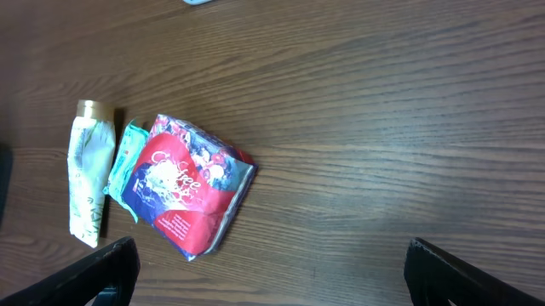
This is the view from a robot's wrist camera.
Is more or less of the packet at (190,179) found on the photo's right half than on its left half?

less

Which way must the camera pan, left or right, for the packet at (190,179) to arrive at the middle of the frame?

left

